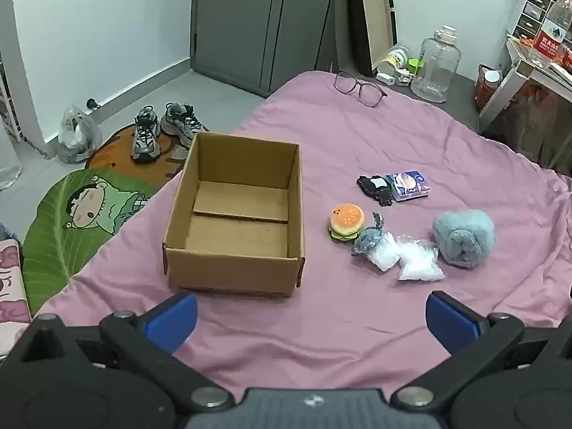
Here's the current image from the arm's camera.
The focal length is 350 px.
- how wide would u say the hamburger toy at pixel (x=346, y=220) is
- 4.9 cm
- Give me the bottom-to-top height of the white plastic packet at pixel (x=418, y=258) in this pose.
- 2.6 cm
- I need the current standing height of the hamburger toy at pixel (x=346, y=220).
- 2.7 cm
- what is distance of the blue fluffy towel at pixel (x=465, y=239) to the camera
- 46.6 cm
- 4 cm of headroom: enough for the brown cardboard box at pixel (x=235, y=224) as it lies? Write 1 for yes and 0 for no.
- 0
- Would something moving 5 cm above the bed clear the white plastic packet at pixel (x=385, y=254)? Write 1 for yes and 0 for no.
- 1
